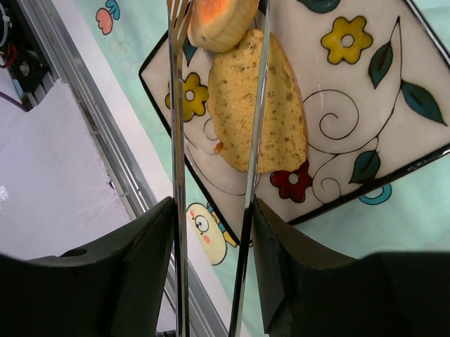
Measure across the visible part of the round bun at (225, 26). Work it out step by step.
Physical size ≈ 4.5 cm
Opposite edges: (188, 26), (249, 26)
Size in the image = 249 - 188 = 61 px
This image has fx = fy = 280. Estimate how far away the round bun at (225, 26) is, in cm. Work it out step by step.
Depth = focal length · physical size / size in the image = 280 · 4.5 / 61 = 20.7 cm
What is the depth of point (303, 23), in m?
0.212
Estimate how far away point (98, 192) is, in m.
0.384
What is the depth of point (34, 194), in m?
0.472
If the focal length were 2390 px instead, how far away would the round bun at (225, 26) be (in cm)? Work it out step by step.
Depth = focal length · physical size / size in the image = 2390 · 4.5 / 61 = 176.3 cm
